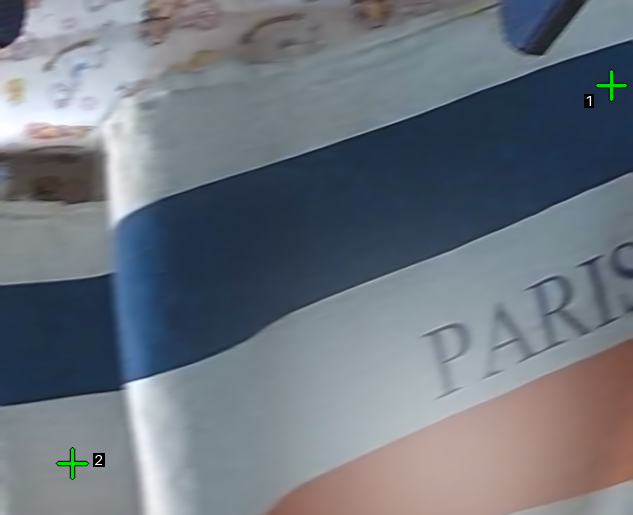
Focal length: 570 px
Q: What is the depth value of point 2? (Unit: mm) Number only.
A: 275
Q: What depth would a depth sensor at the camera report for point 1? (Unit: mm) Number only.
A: 246
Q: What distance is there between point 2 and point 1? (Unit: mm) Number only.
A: 342
